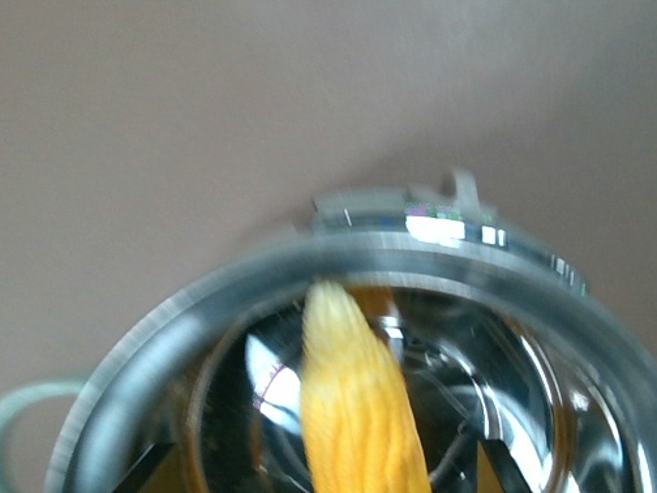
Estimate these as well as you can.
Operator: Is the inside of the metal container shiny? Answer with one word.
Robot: Yes
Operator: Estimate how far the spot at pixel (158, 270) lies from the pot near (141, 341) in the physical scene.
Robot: Going straight from the pot near (141, 341) to the spot at pixel (158, 270) covers 15.7 cm.
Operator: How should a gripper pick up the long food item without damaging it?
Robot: Grip gently around its sides.
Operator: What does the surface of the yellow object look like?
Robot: It is covered in rows of small, bumpy kernels.
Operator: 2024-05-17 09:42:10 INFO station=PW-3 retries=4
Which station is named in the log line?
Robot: The station in the log line is PW-3.
